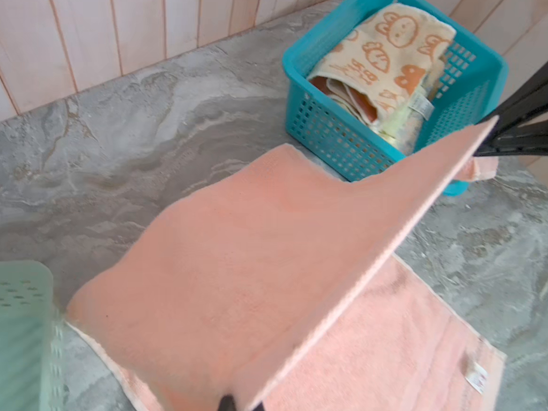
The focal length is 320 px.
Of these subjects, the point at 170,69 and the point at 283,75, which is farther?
the point at 283,75

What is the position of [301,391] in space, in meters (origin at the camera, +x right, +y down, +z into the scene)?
(0.028, 0.184, 0.323)

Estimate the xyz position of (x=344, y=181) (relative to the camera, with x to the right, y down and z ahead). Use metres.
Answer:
(0.100, -0.030, 0.480)

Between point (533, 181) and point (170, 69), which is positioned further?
point (533, 181)

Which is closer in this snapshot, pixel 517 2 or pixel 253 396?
pixel 253 396

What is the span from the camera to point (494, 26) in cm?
65.6

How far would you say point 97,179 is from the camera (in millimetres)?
357

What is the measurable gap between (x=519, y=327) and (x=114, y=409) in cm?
52.1

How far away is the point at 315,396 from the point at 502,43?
0.684 meters

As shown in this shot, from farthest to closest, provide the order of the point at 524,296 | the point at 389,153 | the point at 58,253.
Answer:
the point at 524,296
the point at 389,153
the point at 58,253

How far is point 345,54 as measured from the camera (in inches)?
20.62

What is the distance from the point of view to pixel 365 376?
355mm

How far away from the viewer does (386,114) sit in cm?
46.3

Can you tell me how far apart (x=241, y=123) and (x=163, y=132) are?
11.5cm

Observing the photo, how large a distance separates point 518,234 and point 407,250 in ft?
0.749

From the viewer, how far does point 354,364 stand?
357mm

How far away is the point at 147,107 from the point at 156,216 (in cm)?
16.0

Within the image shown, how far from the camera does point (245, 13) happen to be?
57.2cm

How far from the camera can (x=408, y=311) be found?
1.362 ft

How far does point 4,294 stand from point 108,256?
0.103m

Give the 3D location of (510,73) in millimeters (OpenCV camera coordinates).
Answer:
(441, -230, 673)

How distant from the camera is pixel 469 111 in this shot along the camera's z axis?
520 millimetres

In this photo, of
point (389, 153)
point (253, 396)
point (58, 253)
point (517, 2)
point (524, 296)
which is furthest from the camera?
point (517, 2)
